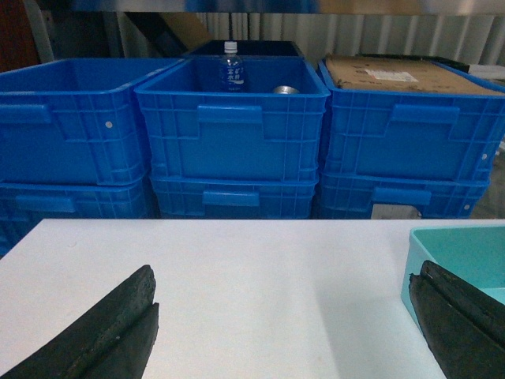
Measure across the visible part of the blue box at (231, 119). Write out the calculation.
Actual span ≈ 29.1 cm
Endpoints: (146, 119), (321, 119)
Apparent span = 321 - 146 = 175 px
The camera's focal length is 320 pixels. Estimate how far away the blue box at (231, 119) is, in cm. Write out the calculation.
Distance = focal length * actual span / apparent span = 320 * 29.1 / 175 = 53.2 cm
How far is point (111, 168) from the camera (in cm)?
53.6
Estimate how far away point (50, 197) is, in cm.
56.0
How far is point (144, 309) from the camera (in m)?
0.09
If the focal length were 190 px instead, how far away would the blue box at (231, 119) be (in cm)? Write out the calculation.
Distance = focal length * actual span / apparent span = 190 * 29.1 / 175 = 31.6 cm
